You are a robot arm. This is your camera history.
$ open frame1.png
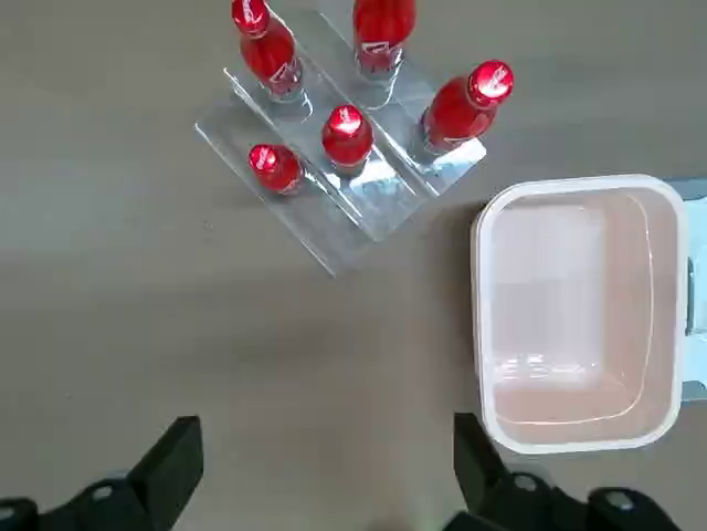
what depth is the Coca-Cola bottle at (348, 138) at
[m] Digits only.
0.357

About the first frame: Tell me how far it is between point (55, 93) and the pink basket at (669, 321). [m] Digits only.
0.880

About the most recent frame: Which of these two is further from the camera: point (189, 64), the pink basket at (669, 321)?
point (189, 64)

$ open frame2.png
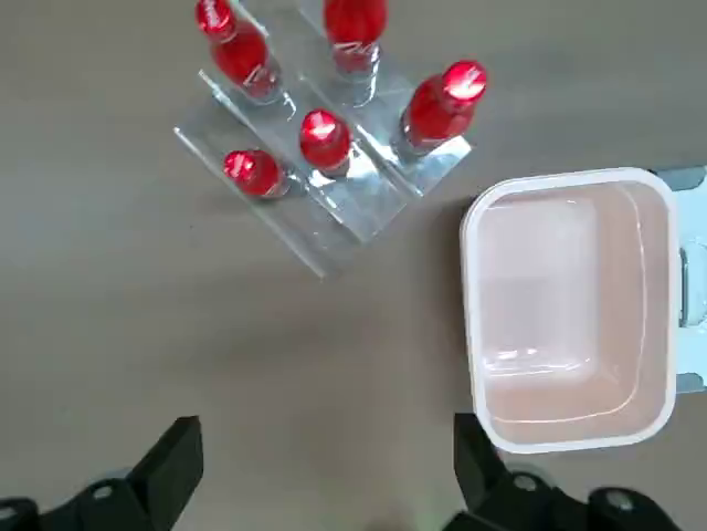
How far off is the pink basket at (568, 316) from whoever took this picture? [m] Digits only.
0.636

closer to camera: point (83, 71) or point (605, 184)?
point (605, 184)

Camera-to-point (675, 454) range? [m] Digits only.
0.669

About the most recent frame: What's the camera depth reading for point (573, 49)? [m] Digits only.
0.575

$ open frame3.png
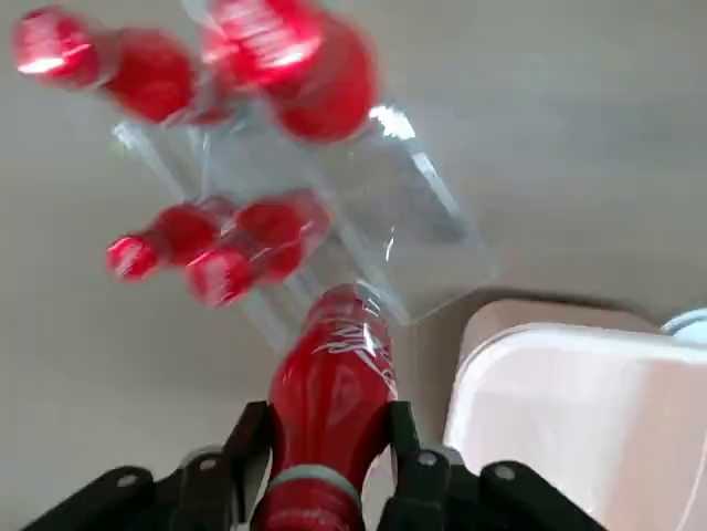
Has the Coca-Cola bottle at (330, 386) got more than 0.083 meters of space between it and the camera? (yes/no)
yes

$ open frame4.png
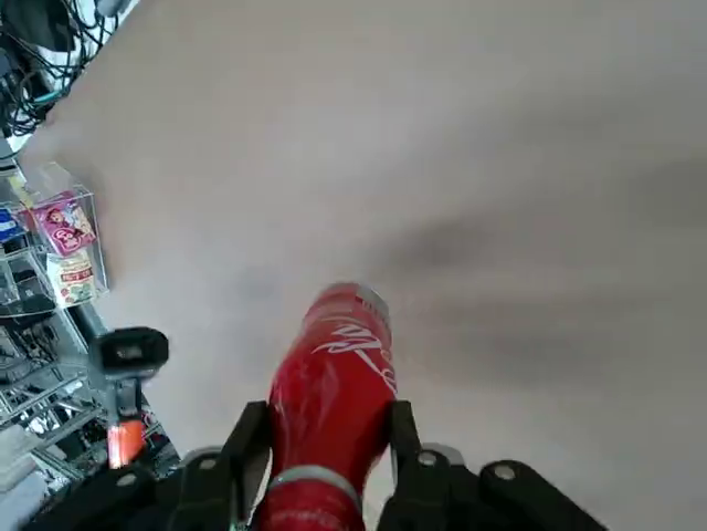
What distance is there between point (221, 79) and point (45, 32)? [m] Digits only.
0.470

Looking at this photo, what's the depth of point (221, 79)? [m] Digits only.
0.599

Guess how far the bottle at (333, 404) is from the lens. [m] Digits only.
0.140

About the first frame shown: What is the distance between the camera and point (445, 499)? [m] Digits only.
0.690

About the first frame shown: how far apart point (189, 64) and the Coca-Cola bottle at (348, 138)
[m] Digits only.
0.380

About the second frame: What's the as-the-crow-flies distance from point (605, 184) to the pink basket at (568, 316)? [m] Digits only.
0.227

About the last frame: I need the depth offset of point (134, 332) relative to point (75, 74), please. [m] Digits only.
-0.387

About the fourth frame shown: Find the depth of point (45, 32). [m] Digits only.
0.796

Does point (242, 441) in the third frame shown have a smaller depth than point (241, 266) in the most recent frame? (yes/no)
yes

